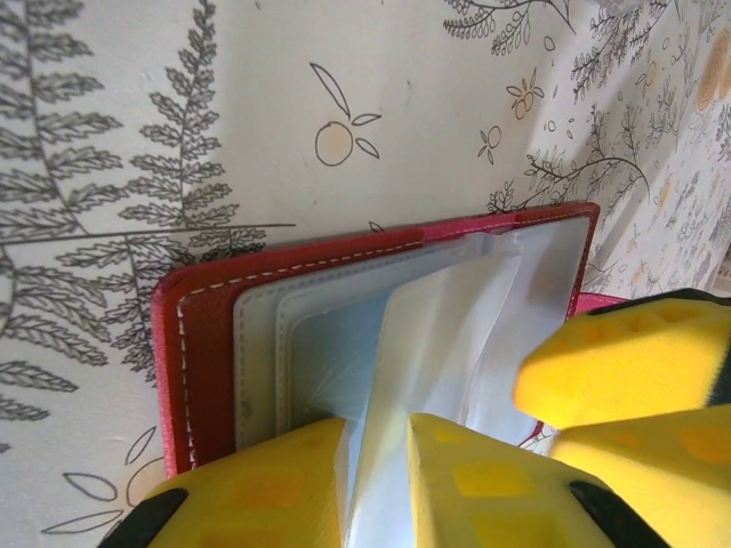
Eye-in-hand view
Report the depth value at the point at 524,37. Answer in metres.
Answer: 0.109 m
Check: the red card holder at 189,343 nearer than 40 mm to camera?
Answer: nope
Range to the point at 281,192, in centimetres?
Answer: 7.6 cm
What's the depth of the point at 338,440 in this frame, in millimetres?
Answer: 79 mm
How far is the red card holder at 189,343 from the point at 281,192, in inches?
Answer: 1.1 in
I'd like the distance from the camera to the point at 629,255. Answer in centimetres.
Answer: 23.8 cm
